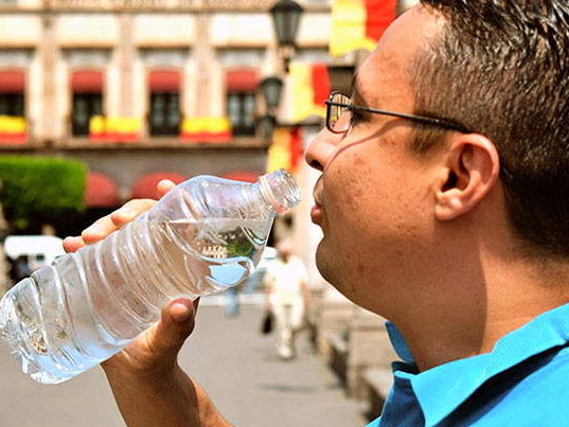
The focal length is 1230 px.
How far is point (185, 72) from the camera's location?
4937 centimetres

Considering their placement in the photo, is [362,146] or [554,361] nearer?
[554,361]

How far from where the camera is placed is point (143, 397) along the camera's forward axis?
2.03 metres

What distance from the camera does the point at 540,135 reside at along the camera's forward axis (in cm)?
148

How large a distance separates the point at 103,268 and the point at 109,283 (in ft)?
0.27

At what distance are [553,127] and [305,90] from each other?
1268 centimetres

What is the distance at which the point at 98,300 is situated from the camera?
87.4 inches

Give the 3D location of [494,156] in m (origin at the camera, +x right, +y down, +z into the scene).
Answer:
(0.25, -0.07, 1.48)

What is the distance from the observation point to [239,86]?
4892cm

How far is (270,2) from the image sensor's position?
4874cm

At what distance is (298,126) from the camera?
1937cm

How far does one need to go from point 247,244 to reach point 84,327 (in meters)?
0.33

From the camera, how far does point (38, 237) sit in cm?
4634

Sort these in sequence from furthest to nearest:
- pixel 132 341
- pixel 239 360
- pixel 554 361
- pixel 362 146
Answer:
pixel 239 360
pixel 132 341
pixel 362 146
pixel 554 361

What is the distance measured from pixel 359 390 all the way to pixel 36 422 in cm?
315

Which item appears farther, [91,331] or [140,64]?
[140,64]

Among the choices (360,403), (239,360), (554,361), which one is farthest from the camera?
(239,360)

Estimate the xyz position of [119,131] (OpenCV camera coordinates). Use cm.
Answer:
(-656, -324, 4906)

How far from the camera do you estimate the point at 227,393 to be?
1317 centimetres

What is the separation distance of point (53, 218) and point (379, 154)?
163ft

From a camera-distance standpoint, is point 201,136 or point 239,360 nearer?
point 239,360

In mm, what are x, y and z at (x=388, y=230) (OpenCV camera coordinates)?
(134, 22, 1593)

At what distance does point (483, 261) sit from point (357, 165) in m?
0.22
